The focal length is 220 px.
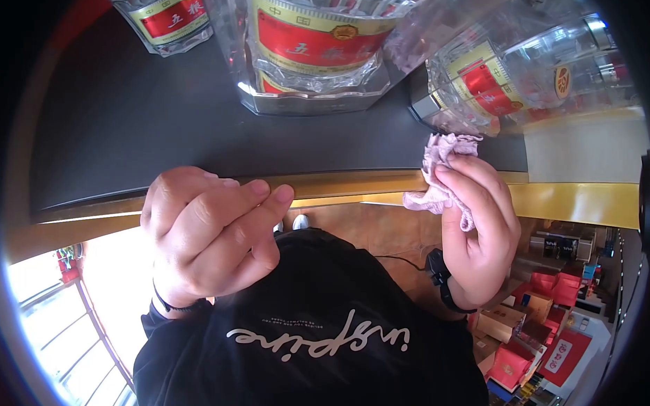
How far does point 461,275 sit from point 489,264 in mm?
40

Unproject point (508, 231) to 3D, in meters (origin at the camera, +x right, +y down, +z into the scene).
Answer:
(0.150, 0.024, 0.127)

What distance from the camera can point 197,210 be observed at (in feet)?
0.298

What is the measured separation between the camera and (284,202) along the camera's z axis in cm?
14.1

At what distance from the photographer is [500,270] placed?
141 millimetres

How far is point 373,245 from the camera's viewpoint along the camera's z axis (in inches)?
63.26

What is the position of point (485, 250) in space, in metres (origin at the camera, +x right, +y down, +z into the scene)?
(0.131, 0.039, 0.137)

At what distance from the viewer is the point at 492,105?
11.8 cm

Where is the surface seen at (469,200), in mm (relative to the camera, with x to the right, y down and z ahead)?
(113, -2, 141)

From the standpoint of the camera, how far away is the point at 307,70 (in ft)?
0.337

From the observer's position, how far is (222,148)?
139mm

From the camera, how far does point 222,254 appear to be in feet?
0.356

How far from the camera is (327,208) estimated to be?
1.497 metres
